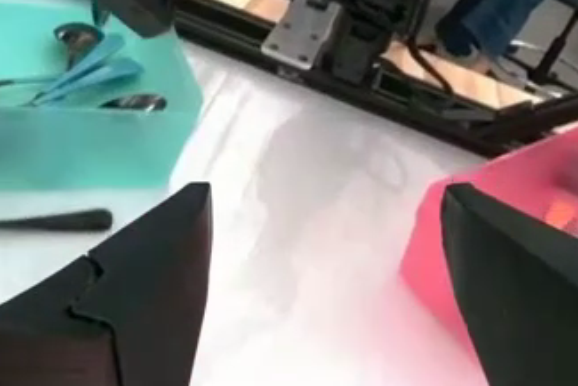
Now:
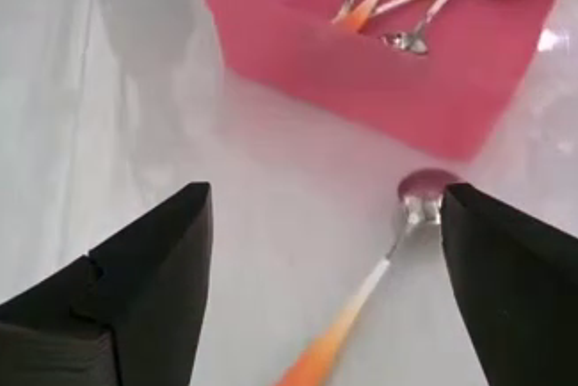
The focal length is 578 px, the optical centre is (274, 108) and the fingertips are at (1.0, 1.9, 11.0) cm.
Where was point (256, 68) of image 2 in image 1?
[421, 281]
